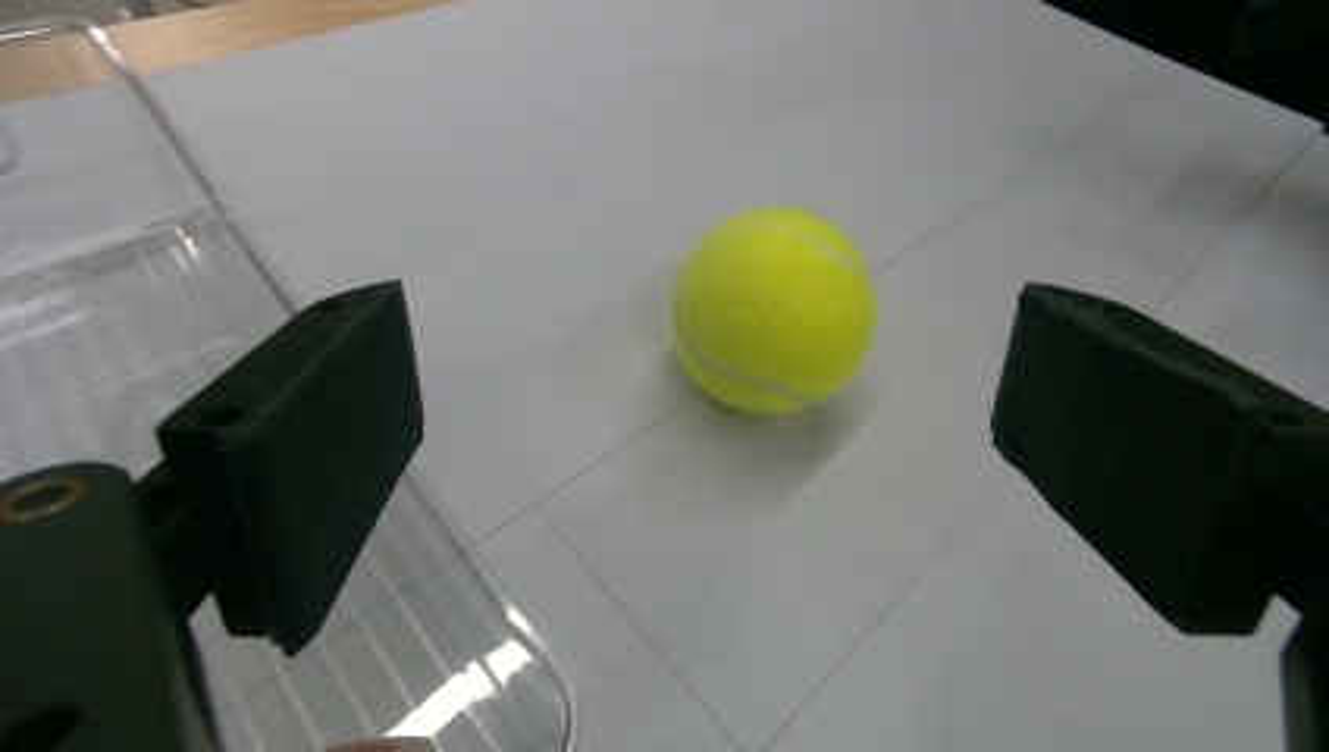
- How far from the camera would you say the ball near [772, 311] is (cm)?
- Approximately 19.6 cm.
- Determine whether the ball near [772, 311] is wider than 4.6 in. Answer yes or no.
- No.
